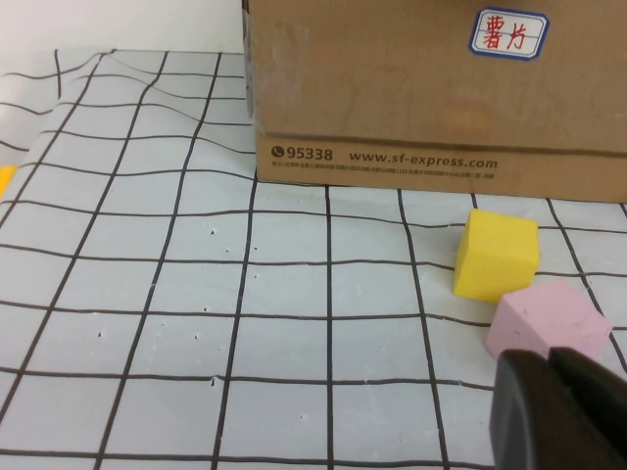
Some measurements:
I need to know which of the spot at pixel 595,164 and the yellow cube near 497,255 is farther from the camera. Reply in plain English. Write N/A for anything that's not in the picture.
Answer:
It would be the spot at pixel 595,164.
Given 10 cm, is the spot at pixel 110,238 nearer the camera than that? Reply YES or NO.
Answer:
NO.
